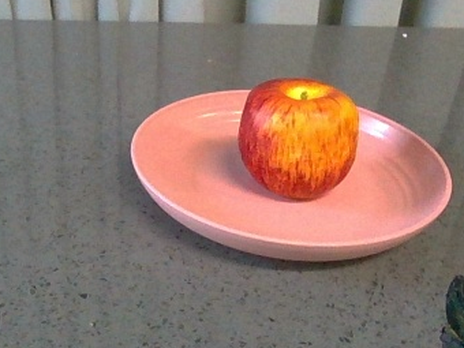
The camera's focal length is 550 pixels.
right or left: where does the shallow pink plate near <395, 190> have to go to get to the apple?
left
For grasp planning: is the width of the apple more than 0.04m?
yep
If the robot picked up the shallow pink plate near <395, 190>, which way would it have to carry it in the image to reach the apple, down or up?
up
